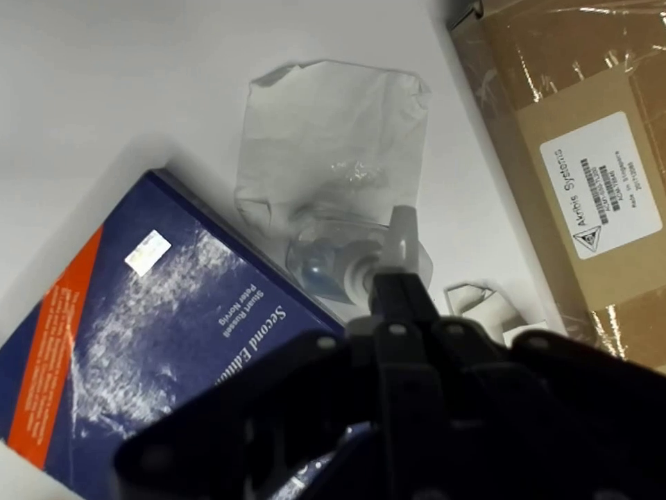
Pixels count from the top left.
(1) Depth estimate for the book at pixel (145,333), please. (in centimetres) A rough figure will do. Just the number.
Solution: 28
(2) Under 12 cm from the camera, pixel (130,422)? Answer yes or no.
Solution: no
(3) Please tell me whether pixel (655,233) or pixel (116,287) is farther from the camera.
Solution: pixel (655,233)
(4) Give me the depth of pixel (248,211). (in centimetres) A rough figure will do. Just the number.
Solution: 33
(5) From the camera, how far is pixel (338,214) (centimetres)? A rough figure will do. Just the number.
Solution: 34
